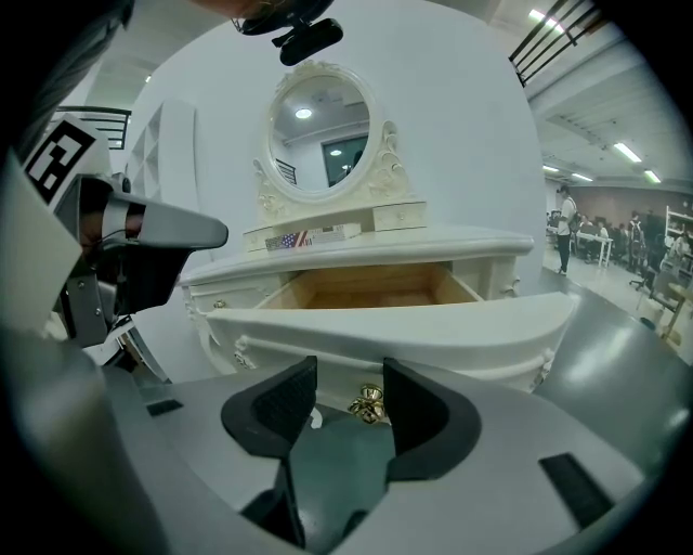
For this image, determine the depth of the surface at (x=312, y=299).

40.8cm

Length of the straight line joining the surface at (x=419, y=319) and the surface at (x=370, y=372)?

5.2cm

What's the camera depth reading for the surface at (x=300, y=287)?

35.9cm

Estimate how far from the lens the surface at (x=373, y=346) is.

10.4cm

Determine the distance from the surface at (x=300, y=287) to the surface at (x=444, y=232).

33.4cm

Estimate the distance from the camera to the surface at (x=234, y=186).

69.0cm

Depth of the surface at (x=370, y=372) from the viewer?

10.6cm

What's the camera's distance to the surface at (x=419, y=319)?

11.1cm

